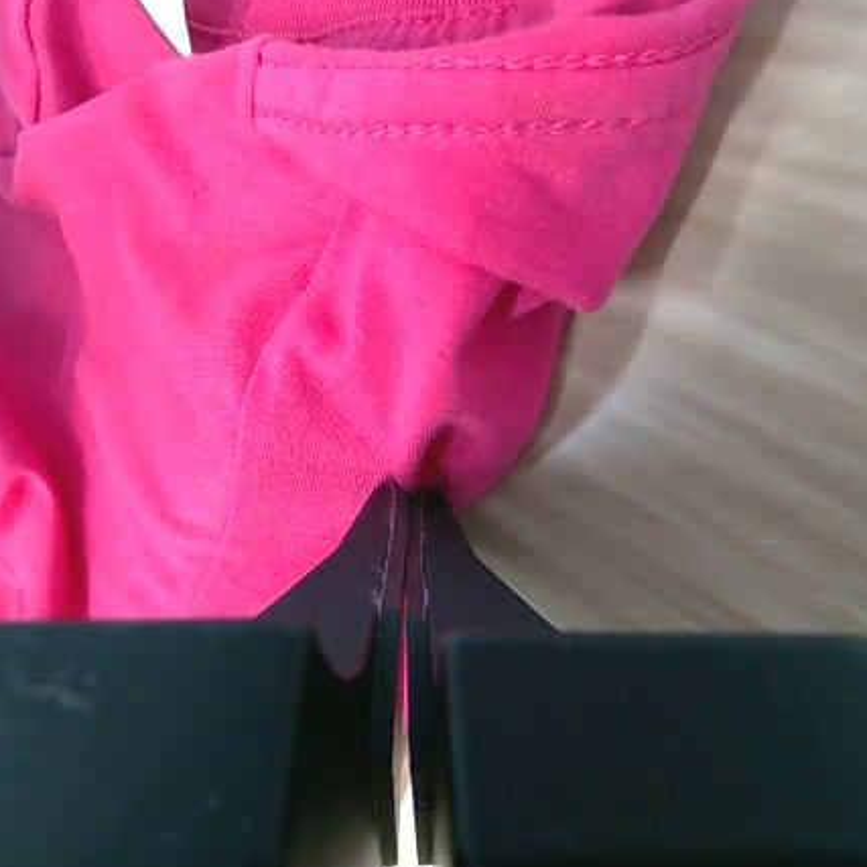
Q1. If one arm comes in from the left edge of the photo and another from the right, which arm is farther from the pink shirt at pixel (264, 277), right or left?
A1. Right

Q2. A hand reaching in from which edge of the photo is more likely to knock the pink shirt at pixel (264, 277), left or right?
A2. Left

